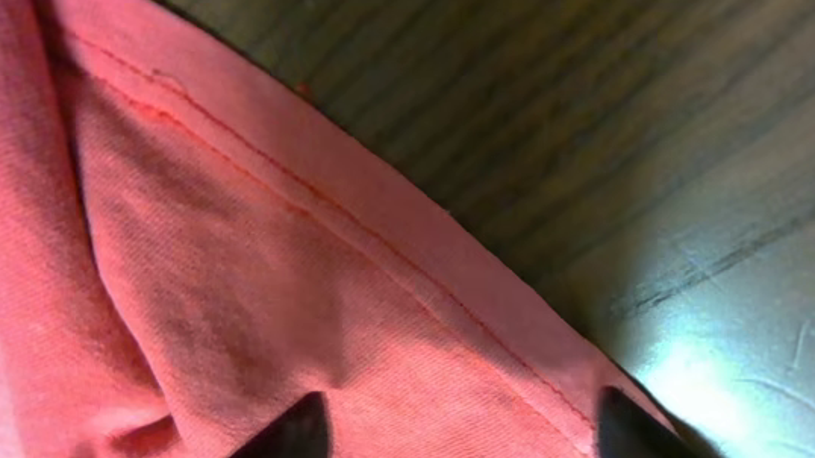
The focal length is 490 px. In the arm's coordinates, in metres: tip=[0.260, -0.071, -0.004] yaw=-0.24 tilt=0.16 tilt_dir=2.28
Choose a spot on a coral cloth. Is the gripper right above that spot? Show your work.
Coral cloth: pixel (226, 272)
Going straight down, the gripper lands at: (463, 405)
Gap right in the picture: about -0.048 m
Gap up in the picture: about 0.027 m
Picture right, in the arm's axes = (cos(yaw), sin(yaw)) = (cos(-0.24), sin(-0.24)) = (0.971, -0.238)
Picture up, in the arm's axes = (-sin(yaw), cos(yaw)) = (0.238, 0.971)
Move = gap right * picture right + gap up * picture up = -0.048 * (0.971, -0.238) + 0.027 * (0.238, 0.971) = (-0.040, 0.038) m
New position = tip + move = (0.260, -0.071) + (-0.040, 0.038) = (0.220, -0.033) m
Length of the move = sqrt((-0.040)^2 + 0.038^2) = 0.055 m
Lined up (within 0.02 m)? 0.055 >= 0.02, so no
